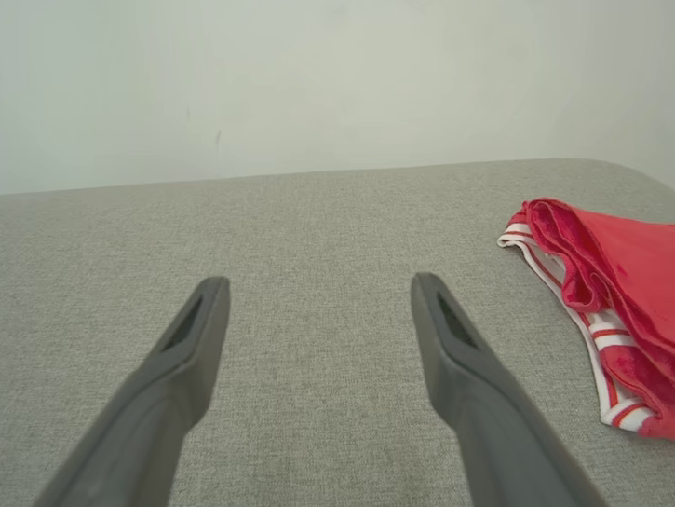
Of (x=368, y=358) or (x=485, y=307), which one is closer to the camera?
(x=368, y=358)

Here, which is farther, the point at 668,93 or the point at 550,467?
the point at 668,93

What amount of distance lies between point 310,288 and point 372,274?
0.137 ft

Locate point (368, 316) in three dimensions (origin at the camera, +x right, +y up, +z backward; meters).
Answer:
(0.018, -0.036, -0.261)

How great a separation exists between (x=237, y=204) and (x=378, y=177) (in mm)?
143

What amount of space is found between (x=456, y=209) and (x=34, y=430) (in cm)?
31.4

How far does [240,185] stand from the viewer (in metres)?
0.45

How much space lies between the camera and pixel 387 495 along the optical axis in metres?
0.18

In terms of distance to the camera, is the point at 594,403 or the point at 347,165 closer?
the point at 594,403

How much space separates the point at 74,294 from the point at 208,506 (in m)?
0.18

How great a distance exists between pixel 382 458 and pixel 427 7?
529mm

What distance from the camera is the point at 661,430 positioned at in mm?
182

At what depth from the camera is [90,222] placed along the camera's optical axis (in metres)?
0.38

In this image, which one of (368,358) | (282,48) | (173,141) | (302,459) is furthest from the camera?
(173,141)

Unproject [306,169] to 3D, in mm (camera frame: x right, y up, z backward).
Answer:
(-43, 118, -645)

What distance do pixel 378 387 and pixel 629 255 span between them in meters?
0.16

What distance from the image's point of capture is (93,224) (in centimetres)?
37.8

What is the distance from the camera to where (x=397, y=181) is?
0.44 metres

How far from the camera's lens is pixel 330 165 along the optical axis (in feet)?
2.11

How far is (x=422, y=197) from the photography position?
0.40 m

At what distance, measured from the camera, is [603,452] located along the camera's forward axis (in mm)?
189

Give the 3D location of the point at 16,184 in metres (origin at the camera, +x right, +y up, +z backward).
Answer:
(-0.458, 0.100, -0.649)

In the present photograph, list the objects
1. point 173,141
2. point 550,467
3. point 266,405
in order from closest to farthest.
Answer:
point 550,467
point 266,405
point 173,141
